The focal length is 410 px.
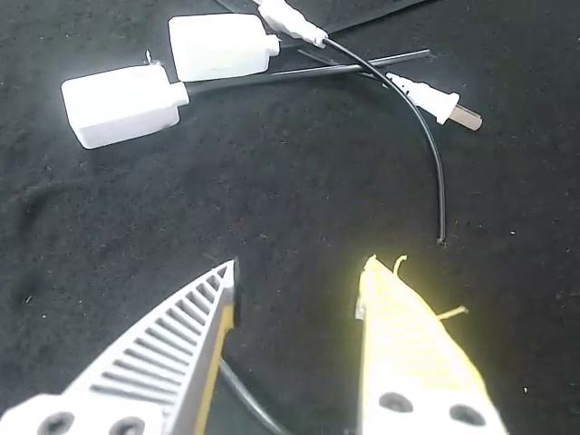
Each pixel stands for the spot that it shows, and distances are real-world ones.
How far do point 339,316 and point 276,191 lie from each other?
0.065 meters

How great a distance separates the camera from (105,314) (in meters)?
0.175

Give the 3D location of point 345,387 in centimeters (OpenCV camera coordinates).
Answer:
(2.7, 7.1, 16.7)

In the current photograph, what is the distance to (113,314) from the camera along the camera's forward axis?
0.575ft

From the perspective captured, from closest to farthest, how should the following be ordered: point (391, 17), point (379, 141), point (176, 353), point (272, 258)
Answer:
point (176, 353), point (272, 258), point (379, 141), point (391, 17)

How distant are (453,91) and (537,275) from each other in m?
0.104

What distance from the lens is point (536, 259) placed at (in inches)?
7.48

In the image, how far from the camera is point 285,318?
6.95 inches

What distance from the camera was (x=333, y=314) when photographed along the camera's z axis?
0.582 feet

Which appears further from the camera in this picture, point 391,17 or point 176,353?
point 391,17

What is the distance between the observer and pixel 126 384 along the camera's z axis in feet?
0.259

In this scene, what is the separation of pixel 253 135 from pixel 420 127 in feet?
0.284

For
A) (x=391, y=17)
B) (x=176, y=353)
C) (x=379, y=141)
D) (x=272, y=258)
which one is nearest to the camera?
(x=176, y=353)

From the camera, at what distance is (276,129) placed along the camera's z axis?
21.3cm

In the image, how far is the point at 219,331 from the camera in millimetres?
103

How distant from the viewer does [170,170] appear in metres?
0.201

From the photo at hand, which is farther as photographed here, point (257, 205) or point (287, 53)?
point (287, 53)

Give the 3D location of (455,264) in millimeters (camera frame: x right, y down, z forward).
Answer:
(80, 24, 188)

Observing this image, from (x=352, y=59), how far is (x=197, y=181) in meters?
0.101

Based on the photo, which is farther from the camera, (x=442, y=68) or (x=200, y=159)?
(x=442, y=68)

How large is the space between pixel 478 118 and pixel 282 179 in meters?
0.102

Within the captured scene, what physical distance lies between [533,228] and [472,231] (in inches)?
1.16

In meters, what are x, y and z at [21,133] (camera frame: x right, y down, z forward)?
(-0.129, -0.038, 0.207)
